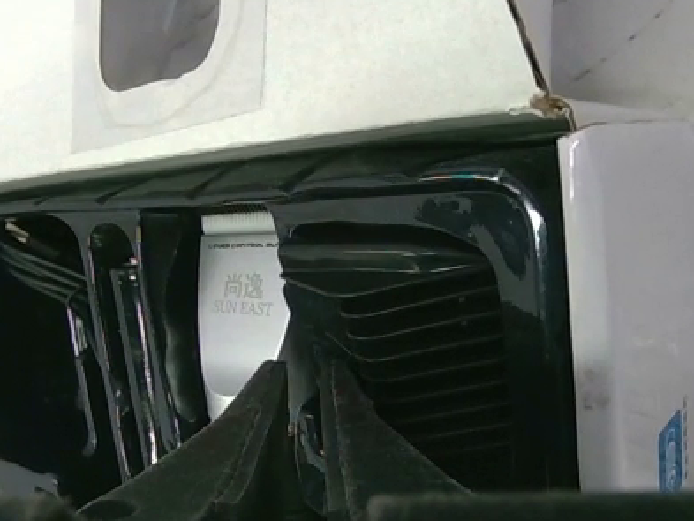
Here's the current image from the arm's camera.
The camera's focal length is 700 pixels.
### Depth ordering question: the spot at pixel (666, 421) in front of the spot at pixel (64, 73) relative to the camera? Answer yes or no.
yes

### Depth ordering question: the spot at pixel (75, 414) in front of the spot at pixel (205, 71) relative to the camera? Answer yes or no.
no

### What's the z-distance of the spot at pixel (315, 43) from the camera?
0.125 m

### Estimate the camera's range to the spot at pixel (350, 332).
0.138 m

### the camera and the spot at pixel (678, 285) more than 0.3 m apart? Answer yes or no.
no

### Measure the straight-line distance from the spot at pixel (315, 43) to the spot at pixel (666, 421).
0.090 m

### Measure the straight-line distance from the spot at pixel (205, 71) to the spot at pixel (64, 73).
0.059 m

